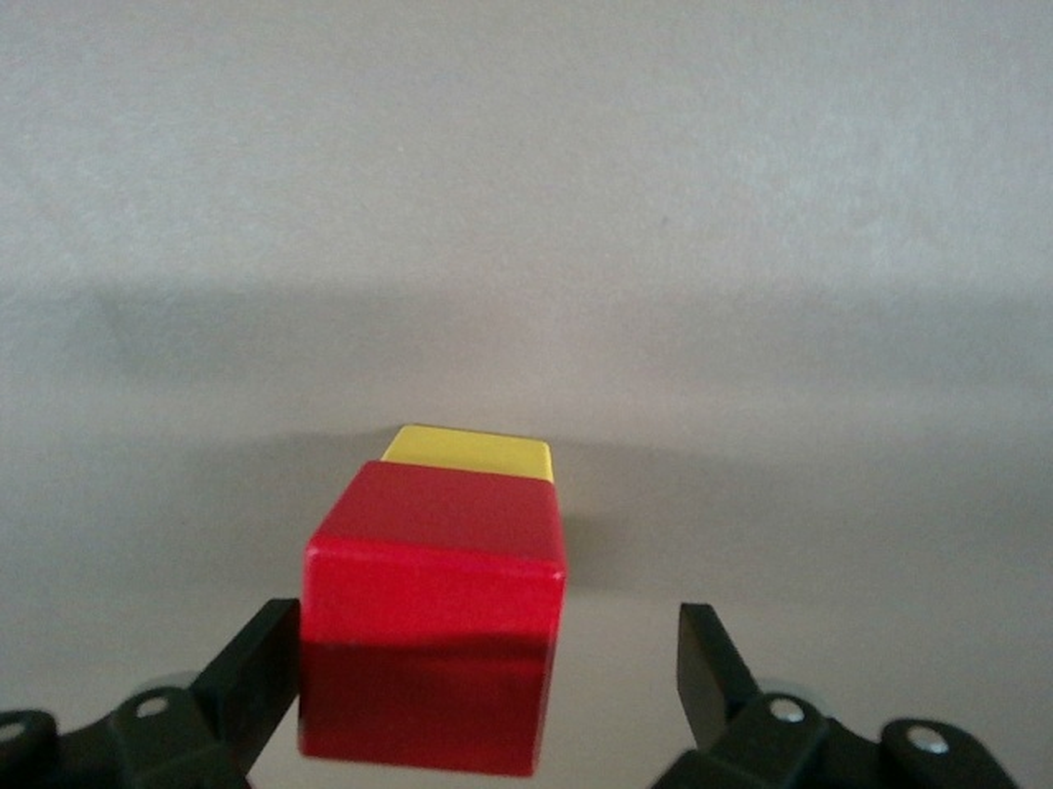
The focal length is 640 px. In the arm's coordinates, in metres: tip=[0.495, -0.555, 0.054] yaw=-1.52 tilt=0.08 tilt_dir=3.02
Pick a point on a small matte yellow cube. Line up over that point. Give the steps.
Small matte yellow cube: pixel (471, 451)
Going straight down, the gripper lands at: (491, 642)
Gap right in the picture ≈ -0.008 m
Gap up in the picture ≈ 0.041 m
Picture right, in the arm's axes = (cos(yaw), sin(yaw)) = (cos(-1.52), sin(-1.52)) = (0.051, -0.999)
Picture up, in the arm's axes = (-sin(yaw), cos(yaw)) = (0.999, 0.051)
Move = gap right · picture right + gap up · picture up = -0.008 · (0.051, -0.999) + 0.041 · (0.999, 0.051) = (0.041, 0.010) m
Goal = tip + move = (0.495, -0.555) + (0.041, 0.010) = (0.536, -0.545) m
Distance to move = √(0.041² + 0.010²) = 0.042 m
Lined up already (within 0.02 m)? 0.042 ≥ 0.02, so no
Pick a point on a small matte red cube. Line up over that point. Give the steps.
Small matte red cube: pixel (435, 635)
Going straight down, the gripper lands at: (491, 642)
Gap right in the picture ≈ -0.009 m
Gap up in the picture ≈ 0.019 m
Picture right, in the arm's axes = (cos(yaw), sin(yaw)) = (cos(-1.52), sin(-1.52)) = (0.051, -0.999)
Picture up, in the arm's axes = (-sin(yaw), cos(yaw)) = (0.999, 0.051)
Move = gap right · picture right + gap up · picture up = -0.009 · (0.051, -0.999) + 0.019 · (0.999, 0.051) = (0.019, 0.010) m
Goal = tip + move = (0.495, -0.555) + (0.019, 0.010) = (0.514, -0.545) m
Distance to move = √(0.019² + 0.010²) = 0.021 m
Lined up already (within 0.02 m)? 0.021 ≥ 0.02, so no
